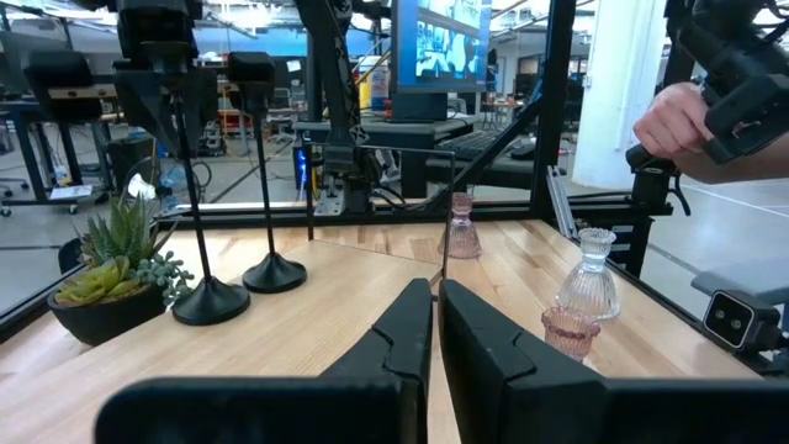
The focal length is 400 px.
If I'm the end effector, what's the offset to the wooden board at column 228, row 349 from my fingertips, in centimeters?
15.5 centimetres to the left; 15.9 centimetres down; 18.4 centimetres forward
From the jaws, how far left or right is the plant at column 105, row 284, in centimeters?
30.0 centimetres to the left
Is the plant at column 105, row 284 still farther away than 10 centimetres along the line the tool tip is pointing?
Yes
